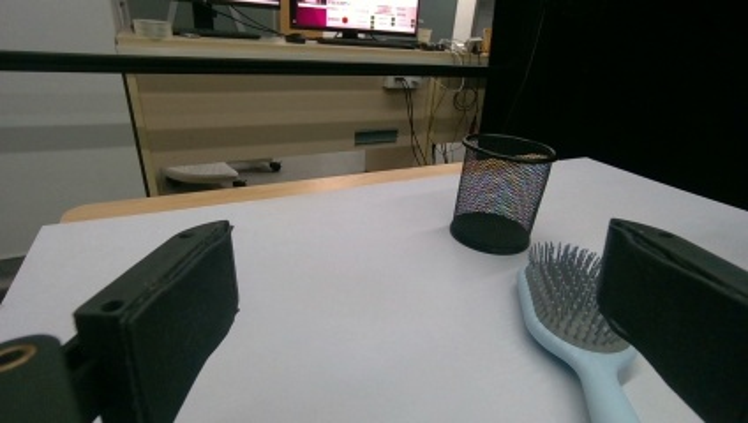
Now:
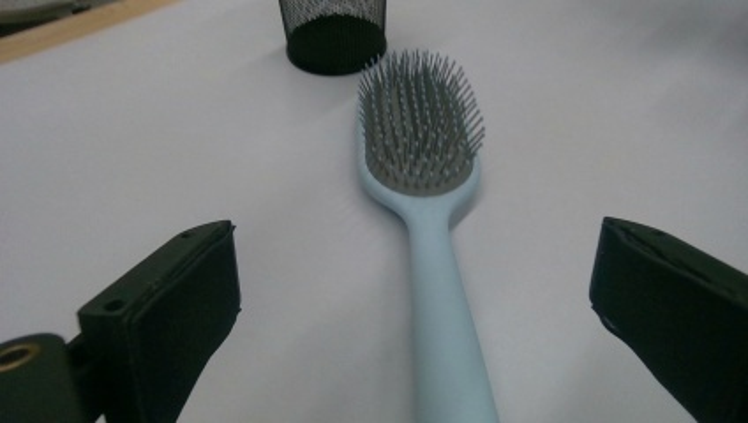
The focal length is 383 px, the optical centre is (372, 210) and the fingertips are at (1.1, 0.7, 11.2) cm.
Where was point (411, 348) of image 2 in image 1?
out of view
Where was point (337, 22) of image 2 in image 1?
[494, 218]
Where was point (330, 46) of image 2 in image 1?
[490, 232]
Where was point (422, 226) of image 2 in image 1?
[593, 373]
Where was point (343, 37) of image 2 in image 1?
[497, 229]
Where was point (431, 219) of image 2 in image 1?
[601, 369]
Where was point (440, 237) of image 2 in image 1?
[612, 385]
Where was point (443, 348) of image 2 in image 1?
out of view
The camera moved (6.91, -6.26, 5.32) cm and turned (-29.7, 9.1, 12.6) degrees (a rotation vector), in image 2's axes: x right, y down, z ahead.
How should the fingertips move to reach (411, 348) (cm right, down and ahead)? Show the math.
In image 1: out of view, so can't triangulate
Depth by eye ≈ 17.0 cm
Right of the camera = (x − centre x) × depth ÷ focal length = (411 − 372) × 17.0 ÷ 383 = 1.7 cm
Down from the camera = (y − centre y) × depth ÷ focal length = (348 − 210) × 17.0 ÷ 383 = 6.1 cm
Offset = (right, down, depth) − fingertips = (1.7, 6.1, 17.0) − (1.1, 0.7, 11.2) = (0.6, 5.4, 5.8) cm
If I closed now, would that point be between the fingertips? no
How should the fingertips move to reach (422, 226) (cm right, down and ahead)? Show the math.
In image 1: (593, 373)
Lens distortion: small
Corrected for the turn = (593, 373) rotated by (29.7, -9.1, -12.6) degrees = (516, 123)
Parallax in y = 123 − 226 = -103 px
Pixels from centre = 123 − 210 = -87 px
Depth = (focal length × move down − pixels from centre × move ahead) ÷ parallax = (383 × (-6.26) − (-87) × 5.32) ÷ (-103) = (-2397.58 − (-462.84)) ÷ (-103) = -1934.74 ÷ (-103) = 18.8 cm
Right of the camera = (x − centre x) × depth ÷ focal length = (422 − 372) × 18.8 ÷ 383 = 2.5 cm
Down from the camera = (y − centre y) × depth ÷ focal length = (226 − 210) × 18.8 ÷ 383 = 0.8 cm
Offset = (right, down, depth) − fingertips = (2.5, 0.8, 18.8) − (1.1, 0.7, 11.2) = (1.4, 0.1, 7.6) cm
If I closed now, would that point be between the fingertips? no
